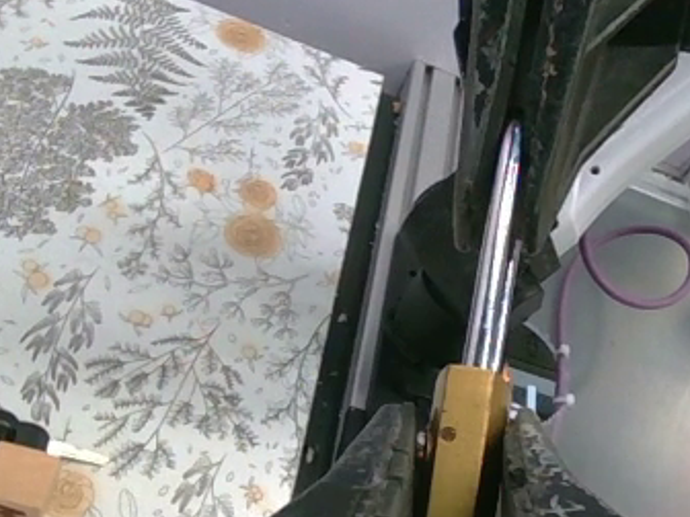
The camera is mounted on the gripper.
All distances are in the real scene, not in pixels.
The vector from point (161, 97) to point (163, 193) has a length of 97mm.
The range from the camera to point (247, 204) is 642mm.
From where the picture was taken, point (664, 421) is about 628mm away.
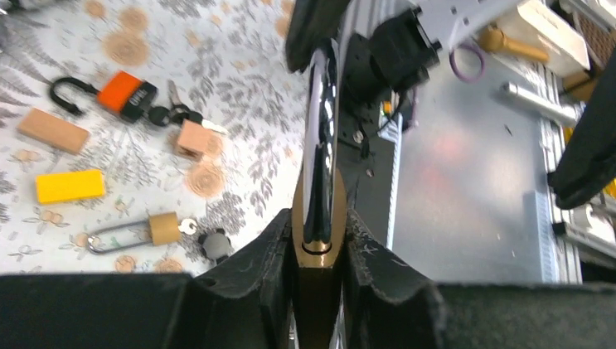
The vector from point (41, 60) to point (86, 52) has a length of 41mm.
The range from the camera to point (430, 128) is 592mm.
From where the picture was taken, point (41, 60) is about 366mm away.
